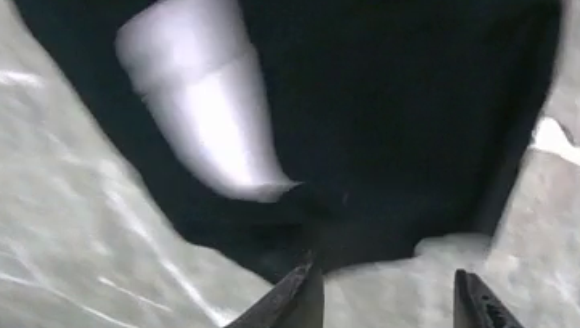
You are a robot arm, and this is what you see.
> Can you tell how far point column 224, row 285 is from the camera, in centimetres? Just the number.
32.6
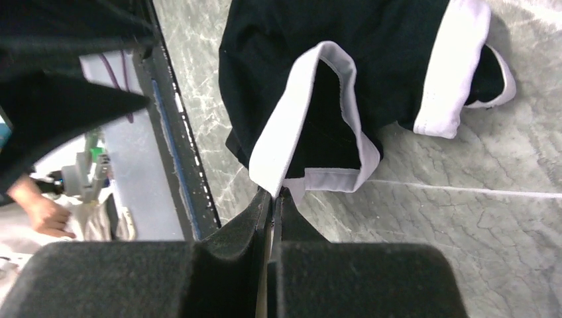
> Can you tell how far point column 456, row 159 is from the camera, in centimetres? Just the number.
15.7
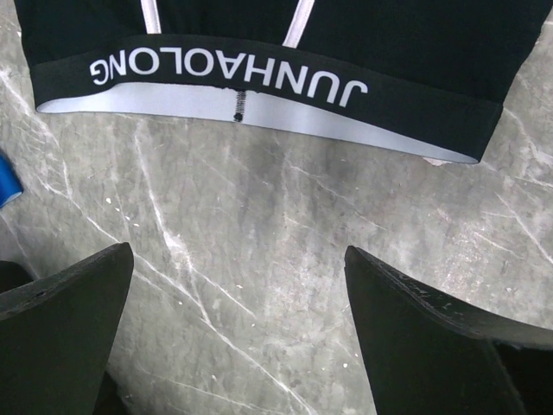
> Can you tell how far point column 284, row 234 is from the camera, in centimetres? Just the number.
25.3
